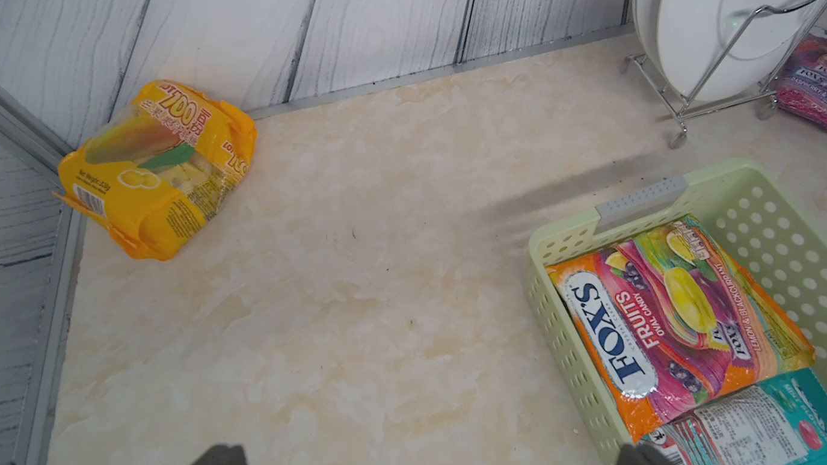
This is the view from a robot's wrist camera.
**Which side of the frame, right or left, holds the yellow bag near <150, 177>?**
left

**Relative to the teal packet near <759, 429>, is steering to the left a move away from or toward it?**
away from

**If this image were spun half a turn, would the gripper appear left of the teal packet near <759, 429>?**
no

